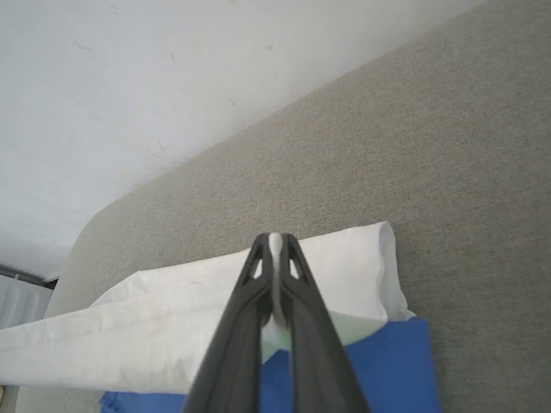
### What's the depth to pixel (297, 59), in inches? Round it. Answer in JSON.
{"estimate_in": 20}

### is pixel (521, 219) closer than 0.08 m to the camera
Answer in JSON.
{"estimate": false}

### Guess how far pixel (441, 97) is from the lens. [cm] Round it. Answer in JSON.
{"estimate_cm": 26}

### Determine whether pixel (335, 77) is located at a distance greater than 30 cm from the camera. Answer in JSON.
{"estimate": true}

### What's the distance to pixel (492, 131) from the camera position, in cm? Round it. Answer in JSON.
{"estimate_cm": 22}

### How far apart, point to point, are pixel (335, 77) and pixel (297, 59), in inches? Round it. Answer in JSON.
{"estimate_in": 3}

